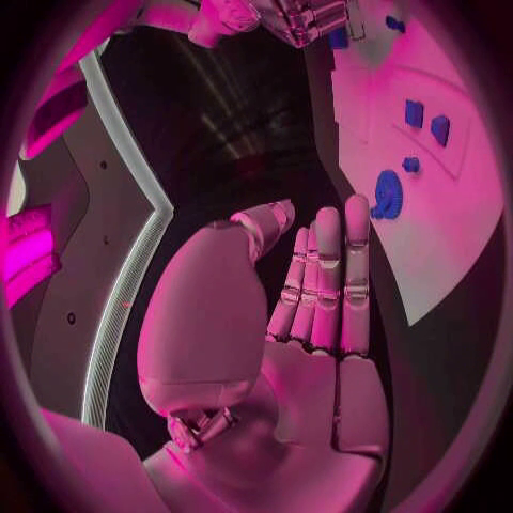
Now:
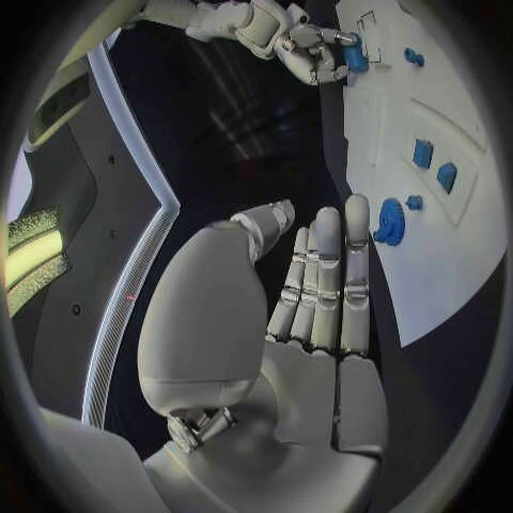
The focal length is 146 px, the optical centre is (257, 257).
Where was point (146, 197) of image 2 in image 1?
[139, 201]
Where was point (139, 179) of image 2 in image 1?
[131, 184]
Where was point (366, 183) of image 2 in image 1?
[359, 163]
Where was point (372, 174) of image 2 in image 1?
[364, 152]
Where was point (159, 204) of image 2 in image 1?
[153, 208]
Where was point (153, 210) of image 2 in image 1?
[146, 213]
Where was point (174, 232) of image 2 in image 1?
[169, 235]
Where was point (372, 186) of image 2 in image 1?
[365, 164]
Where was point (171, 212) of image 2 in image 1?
[165, 215]
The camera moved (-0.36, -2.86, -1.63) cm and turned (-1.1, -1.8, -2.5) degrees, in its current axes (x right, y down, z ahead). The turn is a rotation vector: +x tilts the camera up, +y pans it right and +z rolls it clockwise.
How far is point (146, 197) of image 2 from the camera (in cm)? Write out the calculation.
Match in image 1: (139, 201)
Lens distortion: too large to triangulate
Estimated depth: about 126.6 cm
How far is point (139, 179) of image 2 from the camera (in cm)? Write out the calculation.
Match in image 1: (131, 184)
Lens distortion: too large to triangulate
Estimated depth: about 119.9 cm
